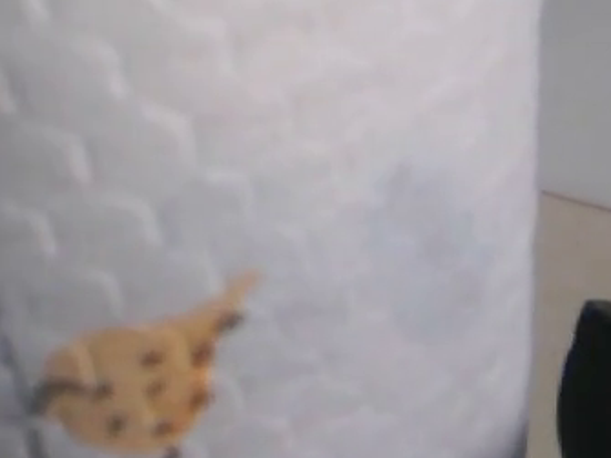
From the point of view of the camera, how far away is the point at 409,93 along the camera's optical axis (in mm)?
60

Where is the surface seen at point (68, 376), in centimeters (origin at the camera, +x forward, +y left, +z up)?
(6.3, 1.6, -1.0)

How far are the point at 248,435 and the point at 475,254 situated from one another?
0.074ft

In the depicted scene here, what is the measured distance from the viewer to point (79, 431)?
6.6 centimetres

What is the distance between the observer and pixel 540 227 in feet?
1.17

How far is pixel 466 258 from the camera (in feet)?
0.24

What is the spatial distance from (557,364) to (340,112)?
0.26 metres

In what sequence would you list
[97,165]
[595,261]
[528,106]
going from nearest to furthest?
1. [97,165]
2. [528,106]
3. [595,261]

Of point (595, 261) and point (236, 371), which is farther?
point (595, 261)

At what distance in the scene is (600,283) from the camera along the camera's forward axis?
0.33 meters

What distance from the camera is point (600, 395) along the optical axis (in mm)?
115

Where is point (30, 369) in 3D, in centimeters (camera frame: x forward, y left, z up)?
(6.3, 1.9, -1.0)

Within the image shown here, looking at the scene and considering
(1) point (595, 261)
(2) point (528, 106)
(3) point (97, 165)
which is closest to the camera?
(3) point (97, 165)

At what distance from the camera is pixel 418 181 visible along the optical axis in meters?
0.07

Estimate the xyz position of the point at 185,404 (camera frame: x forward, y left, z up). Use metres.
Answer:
(0.065, 0.009, -0.012)

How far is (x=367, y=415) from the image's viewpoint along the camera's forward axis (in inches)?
2.87

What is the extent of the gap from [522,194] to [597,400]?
47 millimetres

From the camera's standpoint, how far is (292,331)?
6.5cm

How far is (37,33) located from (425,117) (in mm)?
27

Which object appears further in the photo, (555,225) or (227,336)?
(555,225)

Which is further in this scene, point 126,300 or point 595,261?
point 595,261

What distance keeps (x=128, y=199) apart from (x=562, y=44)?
0.994 feet

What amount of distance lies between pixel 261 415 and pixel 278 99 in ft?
0.08
